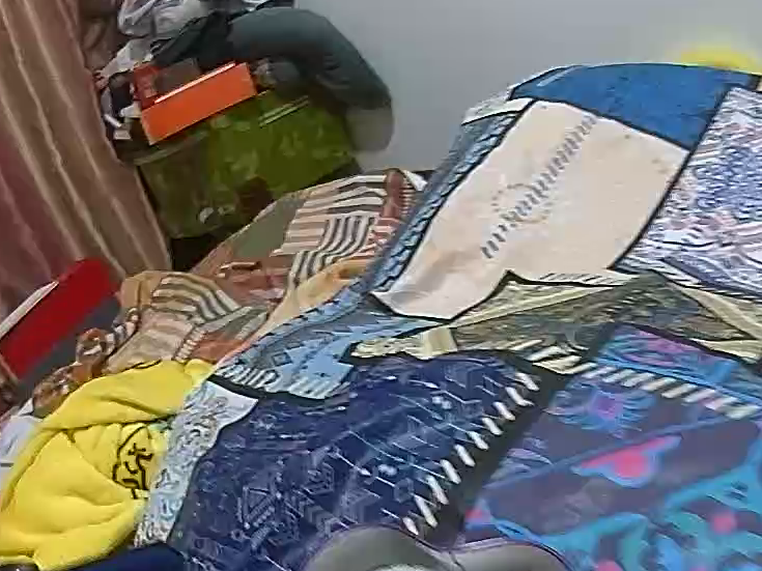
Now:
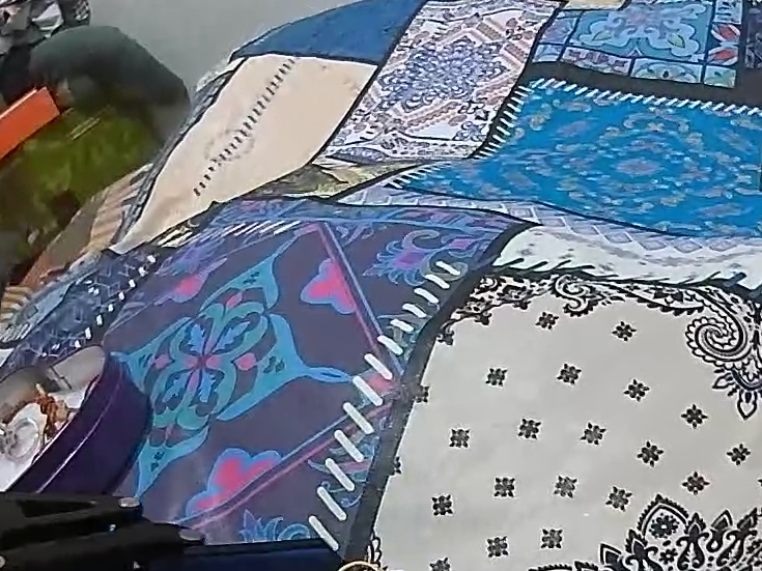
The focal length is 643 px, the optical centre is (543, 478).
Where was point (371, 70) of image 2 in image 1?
[682, 156]
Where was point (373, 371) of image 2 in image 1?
out of view
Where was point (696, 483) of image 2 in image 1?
out of view
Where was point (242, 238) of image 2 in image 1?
[683, 408]
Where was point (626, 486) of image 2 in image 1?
out of view
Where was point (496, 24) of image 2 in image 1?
out of view
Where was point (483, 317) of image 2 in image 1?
out of view
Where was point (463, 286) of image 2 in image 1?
out of view
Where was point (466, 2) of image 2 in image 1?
out of view
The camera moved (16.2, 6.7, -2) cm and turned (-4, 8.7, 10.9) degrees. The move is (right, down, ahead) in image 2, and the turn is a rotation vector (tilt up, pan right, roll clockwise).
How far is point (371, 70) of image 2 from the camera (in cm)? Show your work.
In image 1: (682, 156)
Lens distortion: too large to triangulate
Depth by eye: about 54.0 cm
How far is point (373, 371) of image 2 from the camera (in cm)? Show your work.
In image 1: out of view, so can't triangulate
Depth by eye: about 21.0 cm
